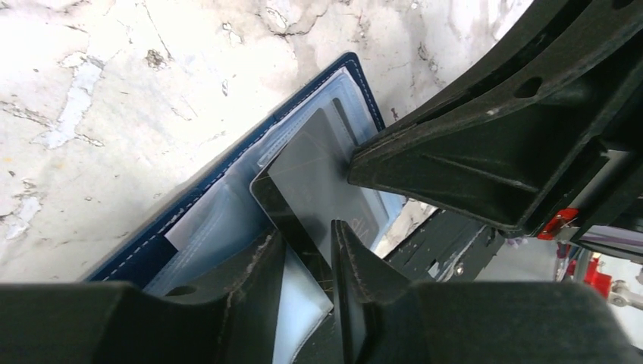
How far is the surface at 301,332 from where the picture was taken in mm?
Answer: 176 mm
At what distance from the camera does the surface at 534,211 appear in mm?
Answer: 140 mm
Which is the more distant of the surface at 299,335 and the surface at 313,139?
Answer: the surface at 299,335
